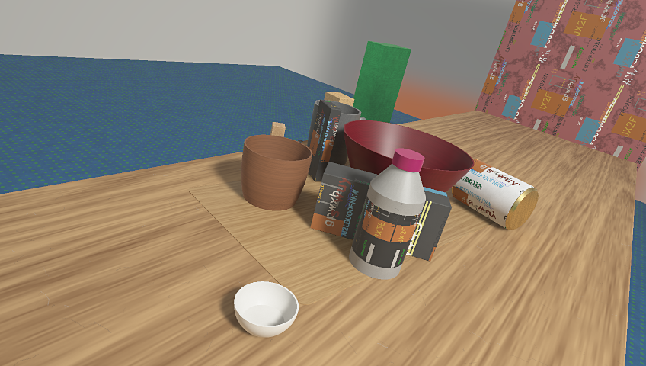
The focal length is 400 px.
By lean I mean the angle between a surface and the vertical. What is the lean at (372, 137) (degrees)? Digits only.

24

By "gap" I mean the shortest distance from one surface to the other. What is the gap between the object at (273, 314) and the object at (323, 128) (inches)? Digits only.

11.1

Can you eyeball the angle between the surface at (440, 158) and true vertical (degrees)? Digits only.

24

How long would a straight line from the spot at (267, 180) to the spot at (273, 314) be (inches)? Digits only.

7.2

